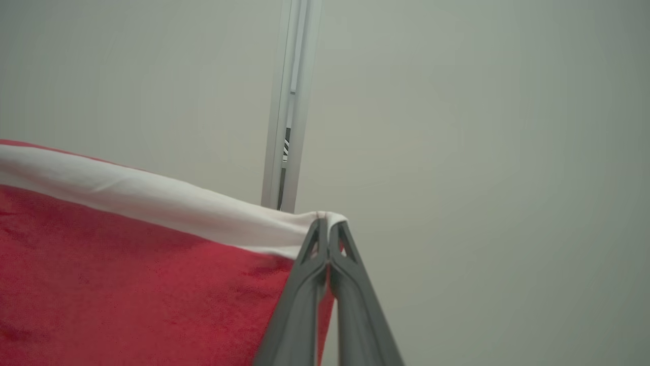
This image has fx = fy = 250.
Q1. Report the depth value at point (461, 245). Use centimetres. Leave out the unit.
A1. 52.4

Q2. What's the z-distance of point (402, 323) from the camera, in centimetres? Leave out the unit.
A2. 56.1

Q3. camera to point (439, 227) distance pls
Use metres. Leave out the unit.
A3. 0.526

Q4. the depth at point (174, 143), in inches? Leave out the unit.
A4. 21.7

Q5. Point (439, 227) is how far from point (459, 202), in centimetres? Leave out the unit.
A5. 6.7

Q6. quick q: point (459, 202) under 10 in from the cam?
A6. No

